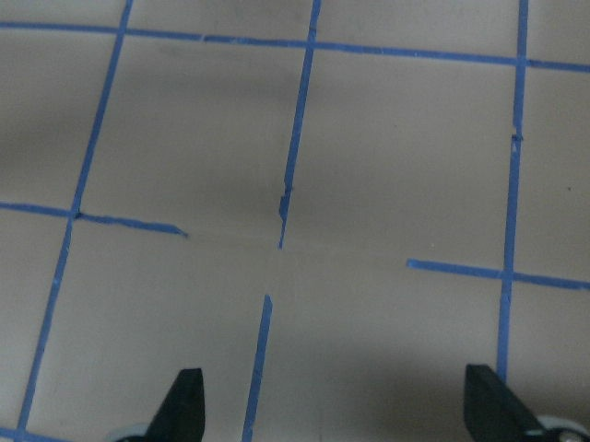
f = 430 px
point column 333, row 353 depth value (centimeters): 43
depth at point column 93, row 198 (centimeters): 47
point column 229, row 85 depth from viewpoint (centimeters): 47
measured depth of point column 496, row 268 (centimeters): 43
point column 57, row 200 to point column 333, row 353 straight line (centimeters): 34
lens-to-point column 57, row 200 distance (centimeters): 47
point column 203, row 237 camera range (centimeters): 45
